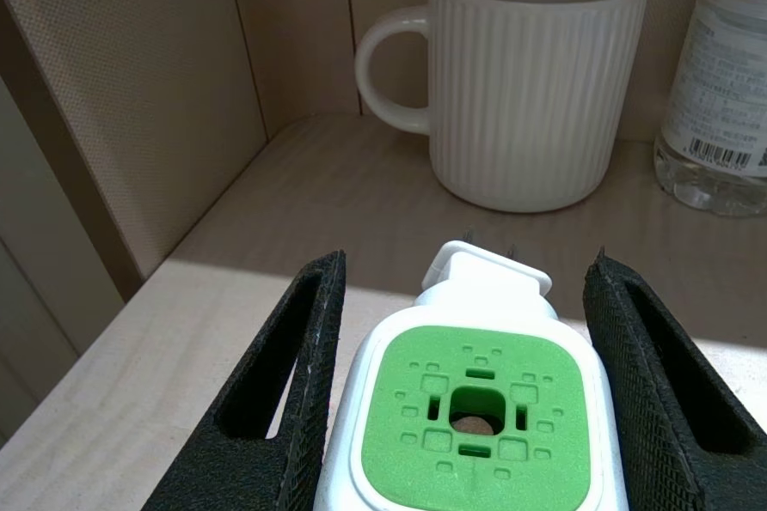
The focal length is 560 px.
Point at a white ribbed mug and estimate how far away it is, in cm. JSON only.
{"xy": [518, 88], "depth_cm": 21.8}
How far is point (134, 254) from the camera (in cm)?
22.5
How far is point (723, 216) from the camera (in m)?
0.258
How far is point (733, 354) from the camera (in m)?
0.200
